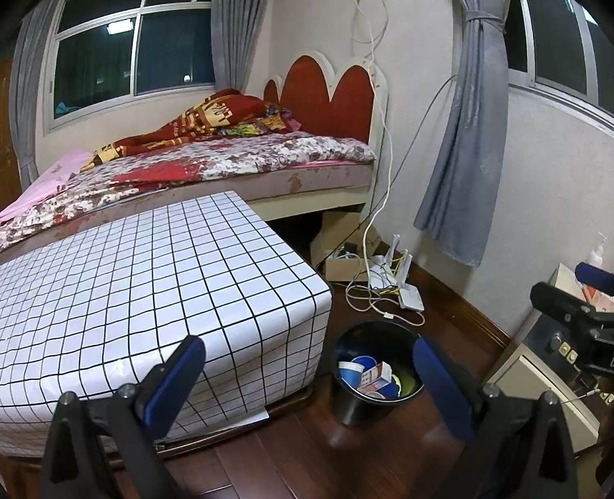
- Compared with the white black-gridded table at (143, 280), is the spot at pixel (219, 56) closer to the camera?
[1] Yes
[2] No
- 2
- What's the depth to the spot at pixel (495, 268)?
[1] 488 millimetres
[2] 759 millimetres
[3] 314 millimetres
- 2
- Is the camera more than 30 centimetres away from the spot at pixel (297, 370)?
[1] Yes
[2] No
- 1
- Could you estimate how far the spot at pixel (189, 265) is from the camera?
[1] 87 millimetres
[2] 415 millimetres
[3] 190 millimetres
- 2
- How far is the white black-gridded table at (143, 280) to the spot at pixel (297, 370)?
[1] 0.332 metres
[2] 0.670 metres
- 1
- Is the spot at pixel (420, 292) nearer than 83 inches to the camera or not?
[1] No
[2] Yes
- 2
